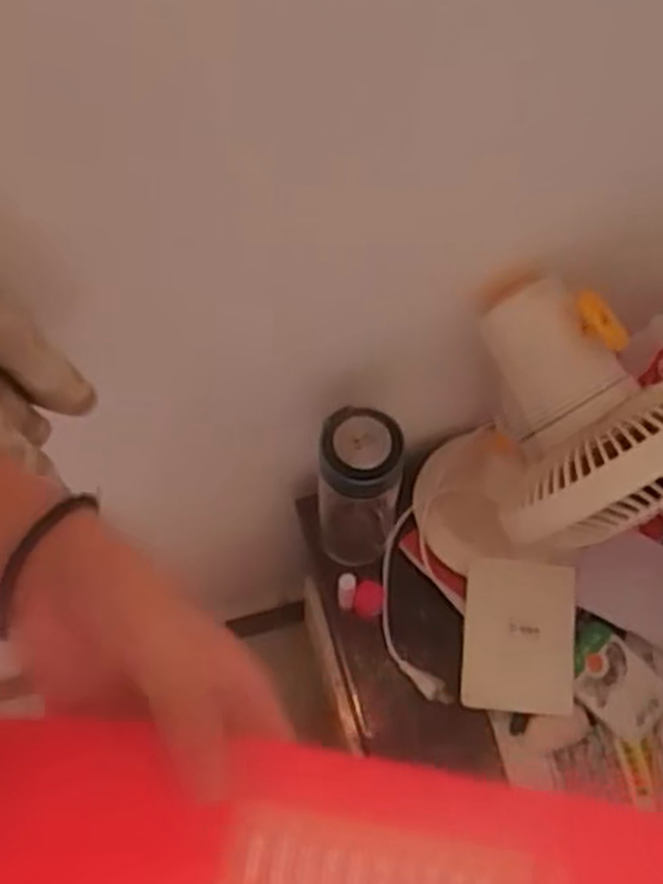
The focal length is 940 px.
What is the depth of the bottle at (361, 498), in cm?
88.5
